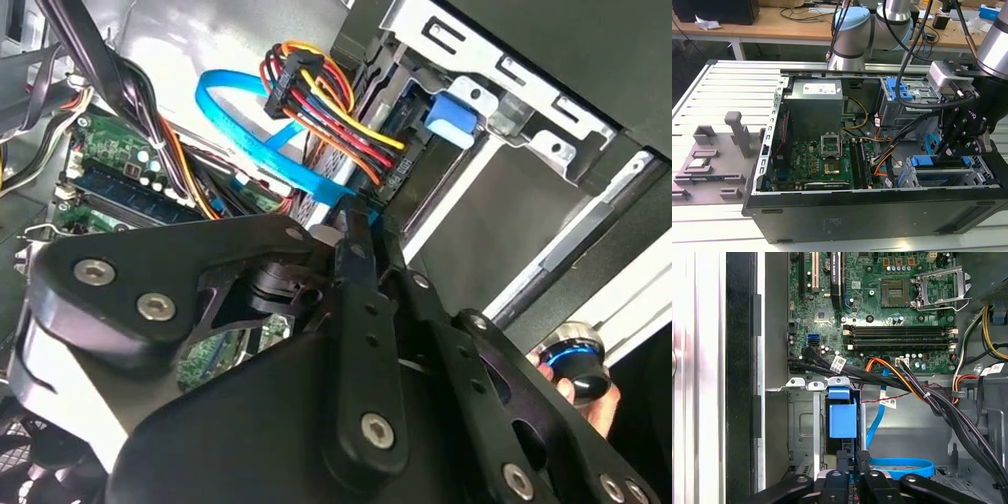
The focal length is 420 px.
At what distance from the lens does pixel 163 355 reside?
0.066 metres

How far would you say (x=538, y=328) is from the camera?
0.168 metres

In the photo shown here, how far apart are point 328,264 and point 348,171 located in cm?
5.7

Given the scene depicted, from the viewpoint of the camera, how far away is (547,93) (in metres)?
0.123

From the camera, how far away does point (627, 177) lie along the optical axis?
13.9cm

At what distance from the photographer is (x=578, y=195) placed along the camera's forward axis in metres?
0.159

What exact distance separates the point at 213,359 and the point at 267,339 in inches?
2.28

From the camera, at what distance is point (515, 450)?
0.072 metres

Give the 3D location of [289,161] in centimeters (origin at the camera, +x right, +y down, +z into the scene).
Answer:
(-1.6, -3.3, 15.7)

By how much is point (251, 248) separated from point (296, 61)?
2.89 inches

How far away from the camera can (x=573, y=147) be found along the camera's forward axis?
14.2 centimetres

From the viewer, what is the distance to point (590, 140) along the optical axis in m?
0.136

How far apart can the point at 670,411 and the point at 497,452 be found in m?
0.587

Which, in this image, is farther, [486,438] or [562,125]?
[562,125]

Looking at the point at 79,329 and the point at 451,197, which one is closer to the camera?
the point at 79,329

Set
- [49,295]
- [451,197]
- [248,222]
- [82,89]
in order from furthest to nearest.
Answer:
[82,89] → [451,197] → [248,222] → [49,295]

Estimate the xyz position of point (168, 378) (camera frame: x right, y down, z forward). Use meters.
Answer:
(-0.028, 0.022, 0.070)

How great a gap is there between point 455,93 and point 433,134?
0.017m

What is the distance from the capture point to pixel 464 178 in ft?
0.505

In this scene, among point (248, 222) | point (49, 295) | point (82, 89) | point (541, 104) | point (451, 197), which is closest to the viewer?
point (49, 295)

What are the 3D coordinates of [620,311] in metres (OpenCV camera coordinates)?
(0.276, 0.059, 0.397)

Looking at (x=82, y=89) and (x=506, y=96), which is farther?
(x=82, y=89)

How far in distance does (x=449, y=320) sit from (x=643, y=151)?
0.284ft
